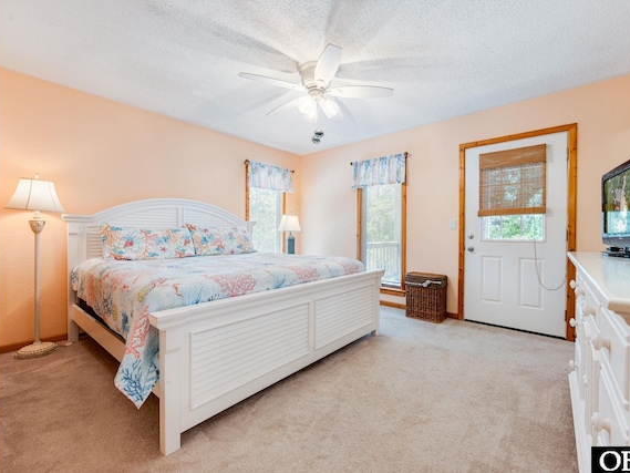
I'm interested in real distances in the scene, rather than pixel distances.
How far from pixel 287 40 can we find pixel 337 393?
2.48 m

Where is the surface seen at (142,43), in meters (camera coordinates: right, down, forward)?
(-1.28, -1.43, 2.30)

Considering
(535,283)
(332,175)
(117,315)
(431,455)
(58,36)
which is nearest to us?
(431,455)

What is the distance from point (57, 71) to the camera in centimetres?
274

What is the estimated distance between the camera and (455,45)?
2211mm

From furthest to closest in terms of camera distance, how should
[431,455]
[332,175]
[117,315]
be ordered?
[332,175], [117,315], [431,455]

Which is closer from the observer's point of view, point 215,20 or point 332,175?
point 215,20

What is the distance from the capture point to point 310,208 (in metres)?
5.28

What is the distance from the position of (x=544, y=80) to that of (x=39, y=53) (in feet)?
14.0

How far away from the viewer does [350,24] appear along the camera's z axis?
2020 millimetres

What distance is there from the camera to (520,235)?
3.19 m

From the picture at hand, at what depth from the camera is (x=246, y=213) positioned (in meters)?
4.58

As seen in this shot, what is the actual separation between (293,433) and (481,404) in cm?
116

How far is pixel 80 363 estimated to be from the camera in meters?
2.49

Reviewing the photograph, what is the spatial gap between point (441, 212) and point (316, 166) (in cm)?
232

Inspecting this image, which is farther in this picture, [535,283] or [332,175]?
[332,175]

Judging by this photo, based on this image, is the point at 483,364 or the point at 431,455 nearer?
the point at 431,455

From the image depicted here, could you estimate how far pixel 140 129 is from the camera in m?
3.52

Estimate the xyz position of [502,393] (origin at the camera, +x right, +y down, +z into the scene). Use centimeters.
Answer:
(123, 103, 195)

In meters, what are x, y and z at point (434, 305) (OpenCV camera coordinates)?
(1.40, 0.80, 3.50)

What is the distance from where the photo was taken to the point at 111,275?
7.04ft

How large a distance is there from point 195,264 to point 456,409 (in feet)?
7.07

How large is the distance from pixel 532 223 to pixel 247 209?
3626mm
